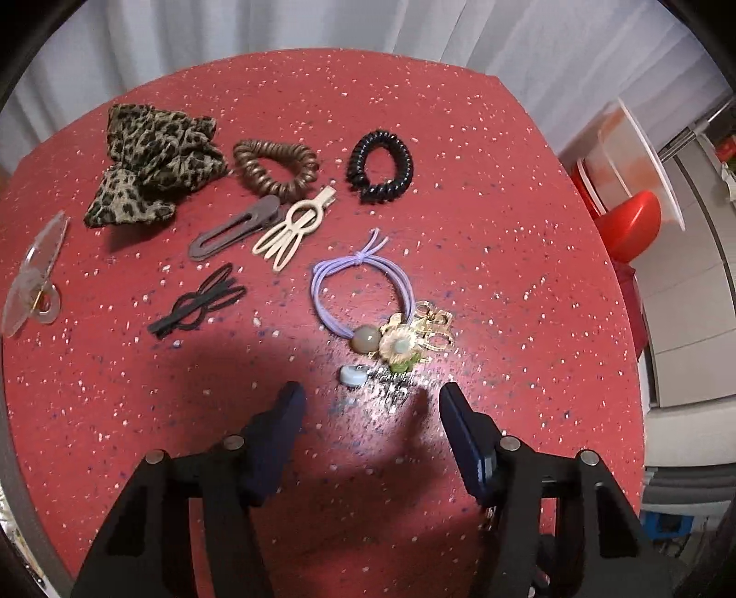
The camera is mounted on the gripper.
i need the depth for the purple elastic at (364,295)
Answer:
143 mm
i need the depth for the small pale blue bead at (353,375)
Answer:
123 mm
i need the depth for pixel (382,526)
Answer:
113 mm
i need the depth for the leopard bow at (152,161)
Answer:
103 mm
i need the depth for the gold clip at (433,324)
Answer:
144 mm
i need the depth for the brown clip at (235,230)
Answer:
134 mm
